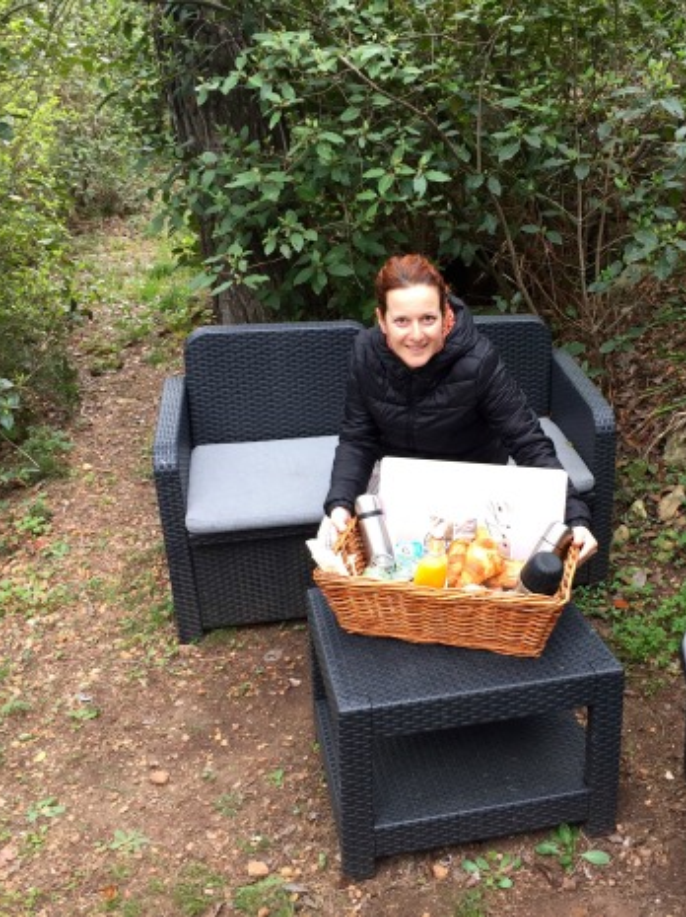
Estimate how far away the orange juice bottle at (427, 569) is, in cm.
251.4
